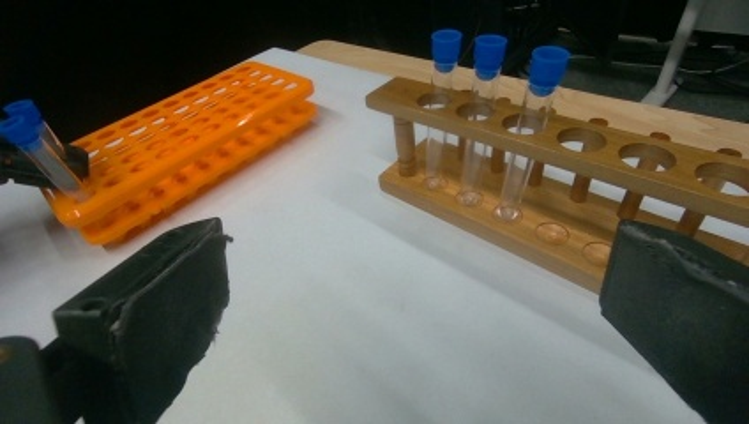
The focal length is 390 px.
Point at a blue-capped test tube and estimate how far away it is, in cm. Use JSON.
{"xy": [550, 57], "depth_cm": 17.9}
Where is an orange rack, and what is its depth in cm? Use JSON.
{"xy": [170, 149], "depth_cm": 32.8}
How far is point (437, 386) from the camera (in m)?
0.198
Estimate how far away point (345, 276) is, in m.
0.260
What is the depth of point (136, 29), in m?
0.952
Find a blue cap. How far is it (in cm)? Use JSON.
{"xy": [446, 37], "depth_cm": 21.5}
